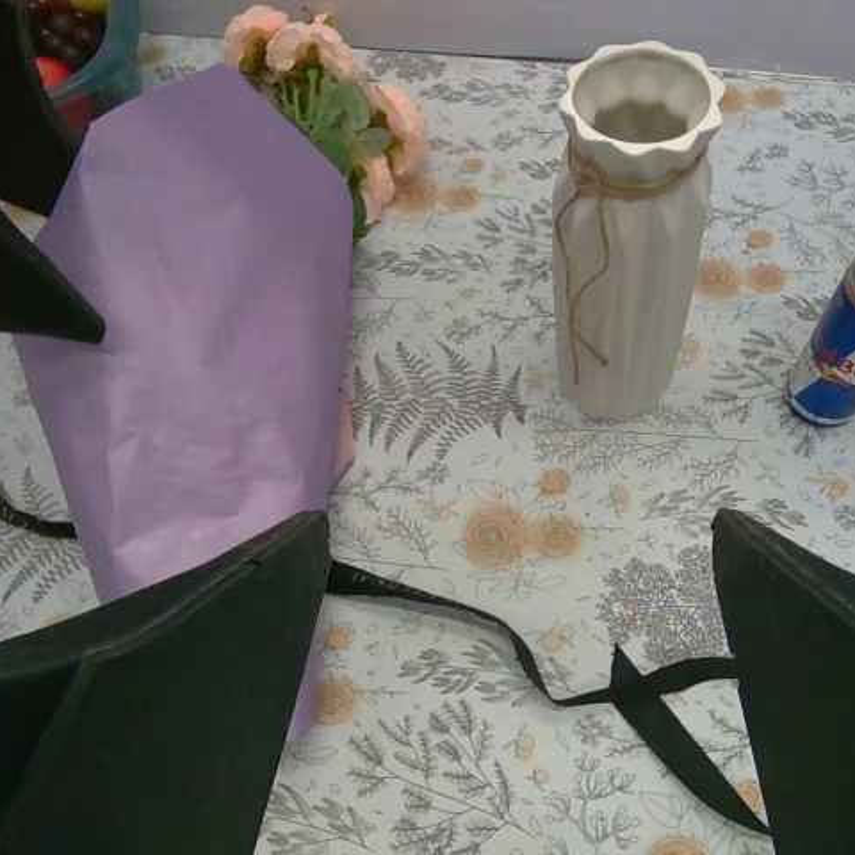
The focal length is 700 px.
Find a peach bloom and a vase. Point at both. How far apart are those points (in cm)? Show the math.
Peach bloom: pixel (407, 123), depth ≈ 55.4 cm
Vase: pixel (640, 114), depth ≈ 33.1 cm
Difference in the image plane ≈ 17.7 cm
Depth difference = 55.4 − 33.1 = 22.3 cm
Total distance = √(difference in the image plane² + depth difference²) = √(17.7² + 22.3²) = 28.5 cm
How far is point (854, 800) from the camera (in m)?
0.084
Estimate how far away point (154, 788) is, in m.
0.080
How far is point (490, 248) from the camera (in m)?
0.569
